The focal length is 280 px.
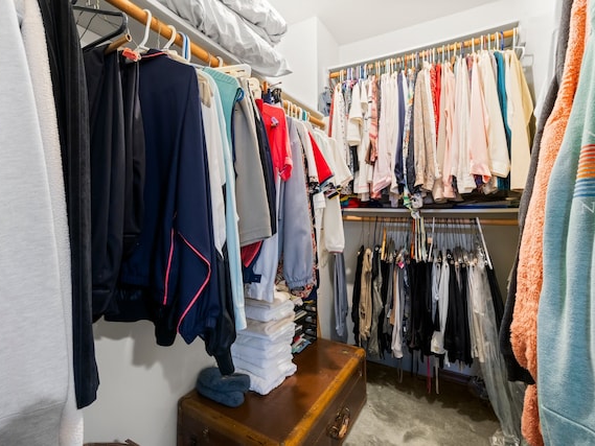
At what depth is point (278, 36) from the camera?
1.25 metres

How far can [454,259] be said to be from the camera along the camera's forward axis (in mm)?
1740

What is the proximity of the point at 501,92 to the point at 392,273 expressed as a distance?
115 centimetres

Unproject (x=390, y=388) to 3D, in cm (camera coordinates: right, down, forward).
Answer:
(62, 110, 191)

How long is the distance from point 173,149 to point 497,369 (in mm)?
1862

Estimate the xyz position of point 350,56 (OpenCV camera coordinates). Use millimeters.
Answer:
(434, -1369, 2342)

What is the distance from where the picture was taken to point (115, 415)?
89 centimetres

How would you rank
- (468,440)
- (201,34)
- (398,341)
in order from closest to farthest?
(201,34), (468,440), (398,341)

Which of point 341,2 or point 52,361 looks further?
point 341,2

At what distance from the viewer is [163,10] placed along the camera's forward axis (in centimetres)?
77

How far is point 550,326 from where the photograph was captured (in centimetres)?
39

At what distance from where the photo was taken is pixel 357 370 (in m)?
1.50

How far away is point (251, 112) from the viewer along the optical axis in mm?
815

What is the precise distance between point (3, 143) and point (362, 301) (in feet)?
6.23

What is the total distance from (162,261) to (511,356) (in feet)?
2.46

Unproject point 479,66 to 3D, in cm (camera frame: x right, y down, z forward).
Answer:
(97, -84, 156)

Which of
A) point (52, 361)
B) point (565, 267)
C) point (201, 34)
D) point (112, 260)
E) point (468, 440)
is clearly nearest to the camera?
point (52, 361)

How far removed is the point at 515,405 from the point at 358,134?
166 centimetres

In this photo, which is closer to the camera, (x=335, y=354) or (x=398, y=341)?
(x=335, y=354)

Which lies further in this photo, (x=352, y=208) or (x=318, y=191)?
(x=352, y=208)

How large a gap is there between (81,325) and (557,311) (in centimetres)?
66

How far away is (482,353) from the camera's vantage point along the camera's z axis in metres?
1.56

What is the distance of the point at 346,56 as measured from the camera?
2360mm
